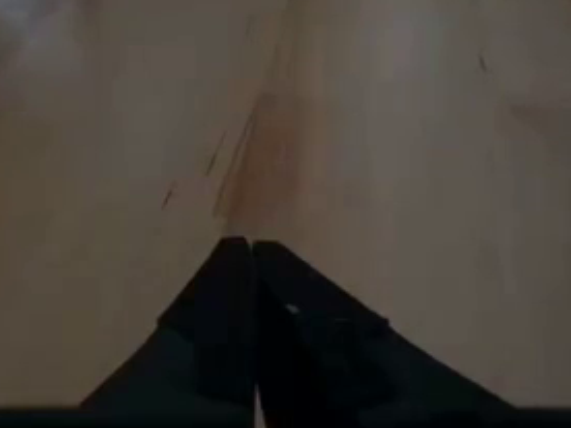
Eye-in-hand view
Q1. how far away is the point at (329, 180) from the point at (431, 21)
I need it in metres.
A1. 0.125

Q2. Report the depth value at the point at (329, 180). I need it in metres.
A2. 0.226

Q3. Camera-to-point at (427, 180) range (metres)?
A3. 0.228

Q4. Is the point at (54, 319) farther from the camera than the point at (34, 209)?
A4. No.

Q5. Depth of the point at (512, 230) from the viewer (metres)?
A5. 0.213

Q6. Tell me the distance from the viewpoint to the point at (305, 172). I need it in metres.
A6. 0.228

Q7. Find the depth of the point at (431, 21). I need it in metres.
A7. 0.310

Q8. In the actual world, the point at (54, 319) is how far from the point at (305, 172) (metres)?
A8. 0.095

